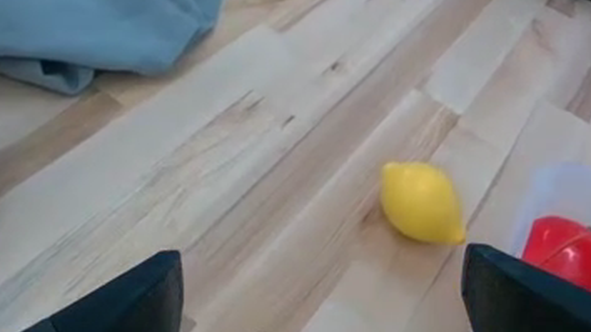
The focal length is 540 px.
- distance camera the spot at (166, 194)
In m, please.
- 0.32 m
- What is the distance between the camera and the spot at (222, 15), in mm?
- 448 mm
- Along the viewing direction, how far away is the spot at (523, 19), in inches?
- 22 in
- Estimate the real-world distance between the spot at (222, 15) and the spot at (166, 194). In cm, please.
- 19 cm
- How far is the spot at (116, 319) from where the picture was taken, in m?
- 0.07 m
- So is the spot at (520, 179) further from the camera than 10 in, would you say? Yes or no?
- yes
